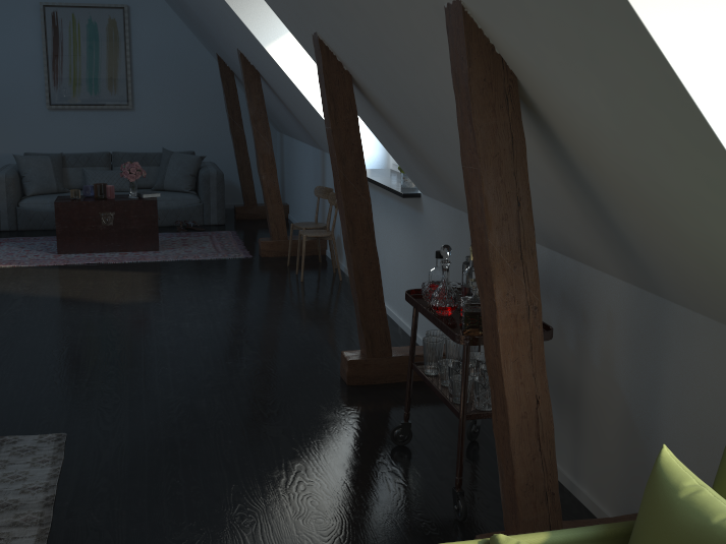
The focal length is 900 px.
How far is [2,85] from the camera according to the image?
10.4m

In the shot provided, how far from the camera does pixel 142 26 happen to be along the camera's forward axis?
10590mm

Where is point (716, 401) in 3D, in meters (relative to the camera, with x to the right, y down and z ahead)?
(1.07, 0.39, 2.73)

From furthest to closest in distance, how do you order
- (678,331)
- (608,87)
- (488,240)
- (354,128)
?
(354,128), (678,331), (488,240), (608,87)

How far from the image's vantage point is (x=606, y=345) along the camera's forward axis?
3379mm

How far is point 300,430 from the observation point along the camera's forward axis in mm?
4299

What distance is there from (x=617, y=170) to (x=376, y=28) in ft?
4.51

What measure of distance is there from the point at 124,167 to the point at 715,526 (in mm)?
7379

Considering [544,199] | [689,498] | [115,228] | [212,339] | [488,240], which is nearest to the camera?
[689,498]

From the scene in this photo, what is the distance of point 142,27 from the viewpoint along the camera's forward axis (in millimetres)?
10593

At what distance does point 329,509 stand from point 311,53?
2.67 m

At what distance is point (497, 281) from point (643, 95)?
85 cm

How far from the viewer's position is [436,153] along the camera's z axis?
428 centimetres

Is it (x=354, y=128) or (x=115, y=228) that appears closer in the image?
(x=354, y=128)

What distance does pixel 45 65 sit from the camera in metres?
10.4

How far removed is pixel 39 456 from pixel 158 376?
3.71ft

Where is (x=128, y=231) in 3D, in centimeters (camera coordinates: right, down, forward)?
(-219, -38, 844)

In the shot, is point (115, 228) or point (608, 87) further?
point (115, 228)

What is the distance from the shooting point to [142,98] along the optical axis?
424 inches

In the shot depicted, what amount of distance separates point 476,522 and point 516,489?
0.62 meters

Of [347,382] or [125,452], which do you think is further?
[347,382]

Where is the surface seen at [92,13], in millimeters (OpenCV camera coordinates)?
(-3114, -2973, 10402)

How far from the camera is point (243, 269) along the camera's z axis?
777 cm
